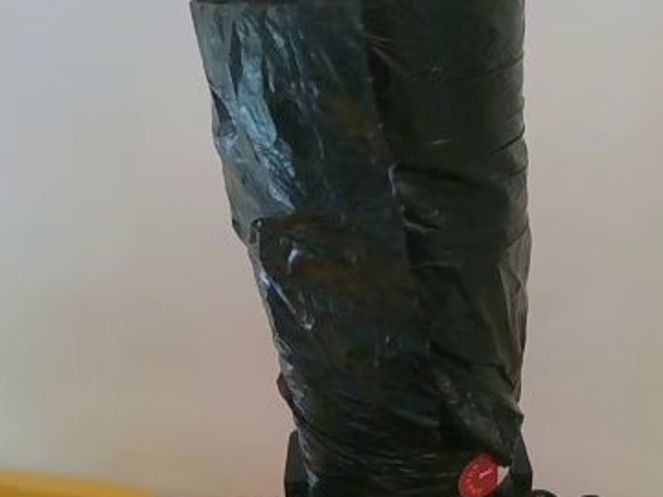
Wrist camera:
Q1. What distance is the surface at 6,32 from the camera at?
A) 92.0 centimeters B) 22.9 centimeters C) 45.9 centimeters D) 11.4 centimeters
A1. C

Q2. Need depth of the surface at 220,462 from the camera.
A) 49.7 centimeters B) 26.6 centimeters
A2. A

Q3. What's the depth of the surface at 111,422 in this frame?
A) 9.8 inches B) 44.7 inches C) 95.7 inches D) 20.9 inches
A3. D

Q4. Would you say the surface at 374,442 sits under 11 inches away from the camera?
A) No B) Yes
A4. B

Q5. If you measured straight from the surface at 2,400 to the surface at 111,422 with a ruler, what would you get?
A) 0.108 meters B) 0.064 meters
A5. A

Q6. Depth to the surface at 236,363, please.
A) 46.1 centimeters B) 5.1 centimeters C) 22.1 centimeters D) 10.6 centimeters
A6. A

